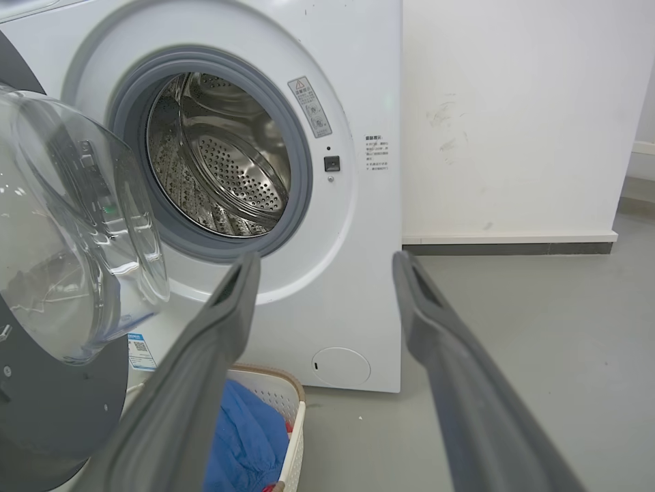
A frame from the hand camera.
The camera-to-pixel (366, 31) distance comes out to 38.3 cm.
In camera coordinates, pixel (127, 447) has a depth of 5.4 cm.
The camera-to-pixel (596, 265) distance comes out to 100.8 cm.
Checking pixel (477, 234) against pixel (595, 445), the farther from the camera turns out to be pixel (477, 234).
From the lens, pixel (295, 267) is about 57.2 cm away.
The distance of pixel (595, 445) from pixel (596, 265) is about 63.2 cm.
